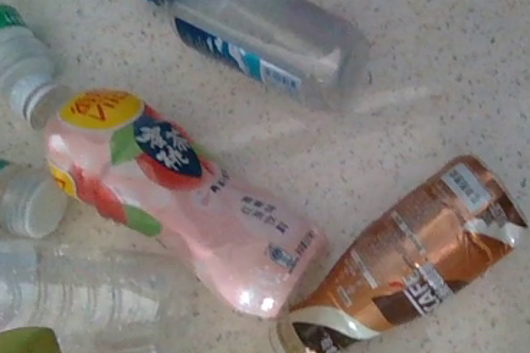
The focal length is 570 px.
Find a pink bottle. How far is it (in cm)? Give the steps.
Pixel: (123, 160)
Endpoints: (143, 232), (200, 150)
Size in the image = √((200 − 143)² + (232 − 150)²) = 100 px
Physical size ≈ 5.6 cm
Distance = focal length × physical size / size in the image = 570 × 5.6 / 100 = 31.9 cm
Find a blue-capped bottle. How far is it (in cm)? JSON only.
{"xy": [238, 18], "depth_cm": 33.3}
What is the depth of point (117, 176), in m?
0.30
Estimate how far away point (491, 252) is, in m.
0.29
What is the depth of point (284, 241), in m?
0.29
